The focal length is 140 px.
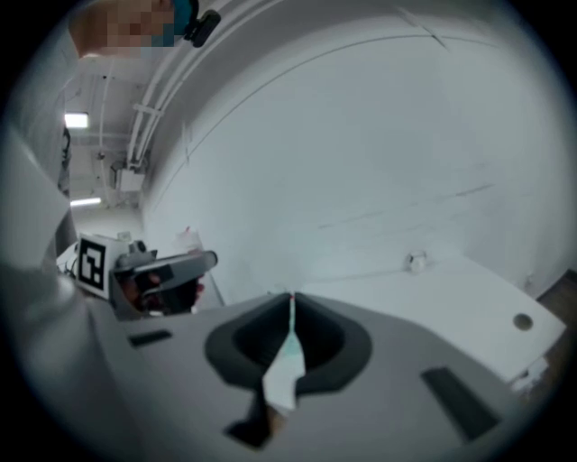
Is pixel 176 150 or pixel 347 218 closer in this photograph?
pixel 347 218

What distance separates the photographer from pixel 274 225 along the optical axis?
834 mm

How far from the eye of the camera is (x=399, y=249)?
21.39 inches

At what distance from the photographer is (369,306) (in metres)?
0.427

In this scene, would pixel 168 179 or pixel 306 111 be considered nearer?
pixel 306 111

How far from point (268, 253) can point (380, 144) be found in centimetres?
88.4

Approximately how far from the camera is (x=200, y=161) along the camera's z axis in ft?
3.598

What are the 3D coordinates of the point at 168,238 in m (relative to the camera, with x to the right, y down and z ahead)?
(-2.063, 0.185, 1.845)

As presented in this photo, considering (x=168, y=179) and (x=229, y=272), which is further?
(x=168, y=179)

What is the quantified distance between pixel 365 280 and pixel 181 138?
2349mm

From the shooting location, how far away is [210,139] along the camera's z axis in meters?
0.994

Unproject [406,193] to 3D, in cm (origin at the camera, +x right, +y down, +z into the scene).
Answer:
(52.7, -15.6, 49.7)

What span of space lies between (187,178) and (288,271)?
146.1 cm

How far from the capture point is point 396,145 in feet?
1.565

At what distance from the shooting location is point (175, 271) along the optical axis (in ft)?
0.428

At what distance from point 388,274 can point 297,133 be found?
883 mm

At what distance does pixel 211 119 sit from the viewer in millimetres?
959

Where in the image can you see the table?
(451, 297)
